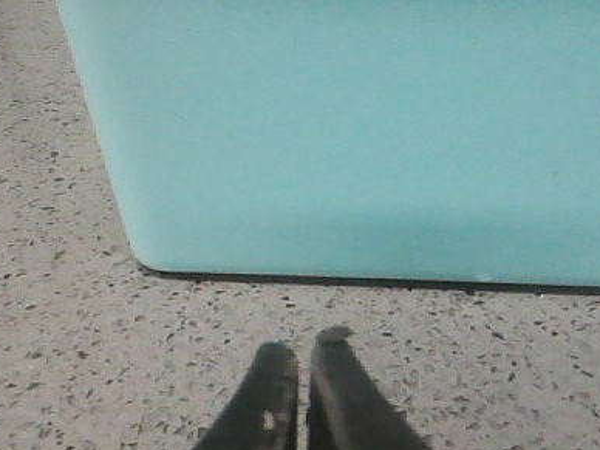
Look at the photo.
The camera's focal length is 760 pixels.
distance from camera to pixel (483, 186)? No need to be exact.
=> Roughly 18cm from the viewpoint.
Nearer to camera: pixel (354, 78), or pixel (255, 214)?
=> I'd say pixel (354, 78).
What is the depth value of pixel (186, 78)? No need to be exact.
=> It's 17cm away.
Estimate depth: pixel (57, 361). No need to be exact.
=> Roughly 19cm from the viewpoint.
